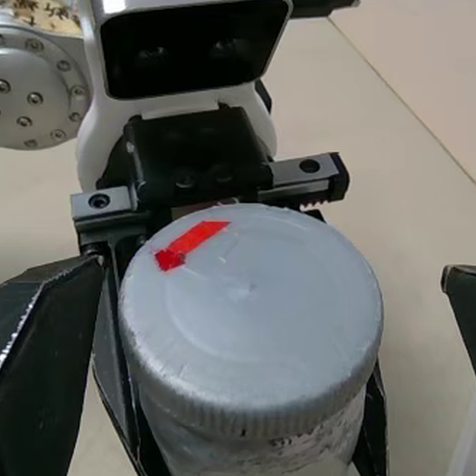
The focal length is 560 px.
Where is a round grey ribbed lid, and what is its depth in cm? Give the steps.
Pixel: (253, 338)
Edge pixels: (121, 321), (381, 321)
Size in the image = 381 − 121 = 260 px
Real size ≈ 4.6 cm
Depth = focal length × real size ÷ size in the image = 560 × 4.6 ÷ 260 = 9.9 cm
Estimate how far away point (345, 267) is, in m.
0.107
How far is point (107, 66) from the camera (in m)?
0.127
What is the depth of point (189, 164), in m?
0.147
